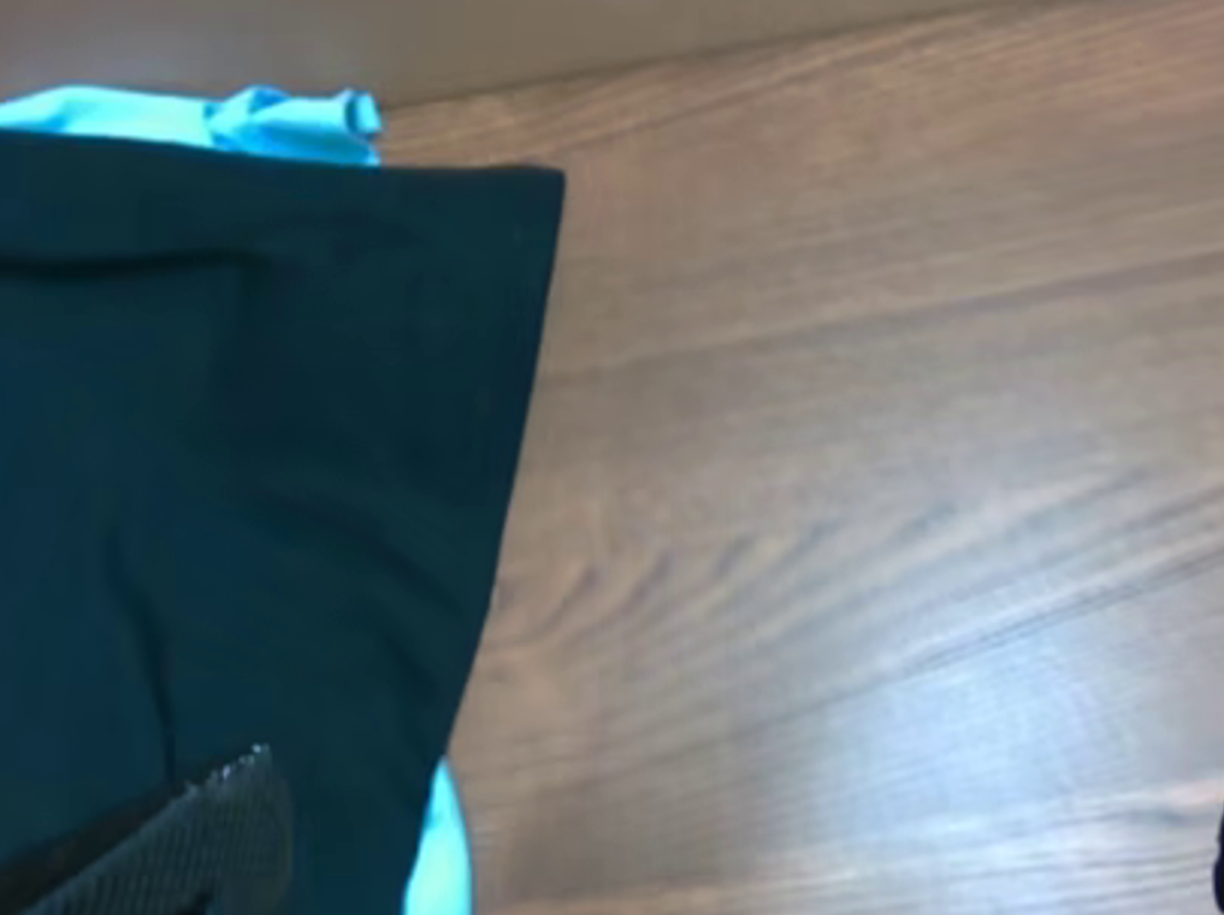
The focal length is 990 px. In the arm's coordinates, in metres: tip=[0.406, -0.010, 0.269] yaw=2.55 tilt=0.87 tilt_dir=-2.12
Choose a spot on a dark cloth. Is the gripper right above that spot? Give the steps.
Dark cloth: at (182, 409)
Where the gripper would land: (792, 858)
Gap right in the image ≈ -0.251 m
Gap up in the image ≈ 0.169 m
Image right, in the arm's axes = (cos(yaw), sin(yaw)) = (cos(2.55), sin(2.55)) = (-0.830, 0.558)
Image up, in the arm's axes = (-sin(yaw), cos(yaw)) = (-0.558, -0.830)
Move = gap right * image right + gap up * image up = -0.251 * (-0.830, 0.558) + 0.169 * (-0.558, -0.830) = (0.114, -0.280) m
New position = tip + move = (0.406, -0.010) + (0.114, -0.280) = (0.520, -0.290) m
Distance to move = sqrt(0.114^2 + (-0.280)^2) = 0.302 m
Lined up (within 0.02 m)? 0.302 >= 0.02, so no
